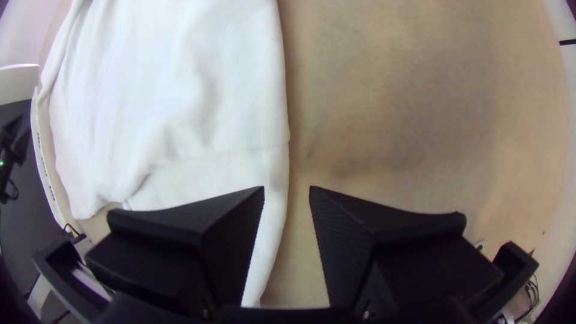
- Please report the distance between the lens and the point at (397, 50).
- I'd estimate 10.3 centimeters.
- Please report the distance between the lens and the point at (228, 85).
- I'd estimate 12.7 centimeters.
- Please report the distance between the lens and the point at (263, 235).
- I'd estimate 14.0 centimeters.
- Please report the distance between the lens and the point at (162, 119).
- I'd estimate 14.4 centimeters.
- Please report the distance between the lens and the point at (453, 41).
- I'd estimate 9.1 centimeters.
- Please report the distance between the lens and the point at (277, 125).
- I'd estimate 12.6 centimeters.
